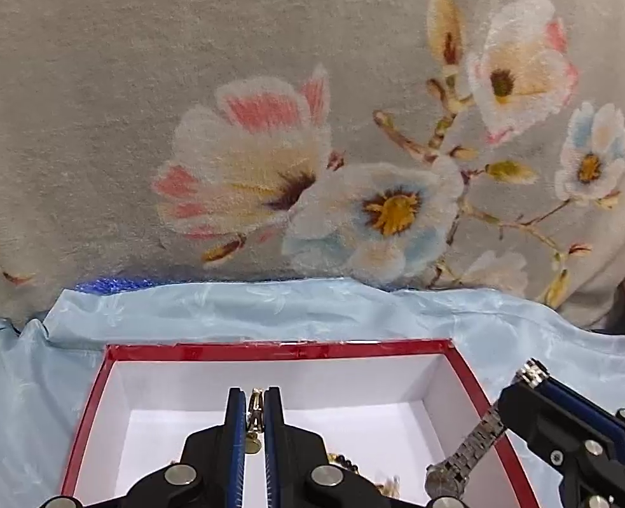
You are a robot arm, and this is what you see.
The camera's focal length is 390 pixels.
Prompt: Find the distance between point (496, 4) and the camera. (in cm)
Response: 30.5 cm.

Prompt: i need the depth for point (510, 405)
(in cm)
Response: 12.8 cm.

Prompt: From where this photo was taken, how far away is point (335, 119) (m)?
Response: 0.360 m.

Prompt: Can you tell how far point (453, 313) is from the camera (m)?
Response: 0.478 m.

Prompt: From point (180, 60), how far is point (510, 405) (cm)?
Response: 33.1 cm.

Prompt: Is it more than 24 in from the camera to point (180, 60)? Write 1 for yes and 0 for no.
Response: 0

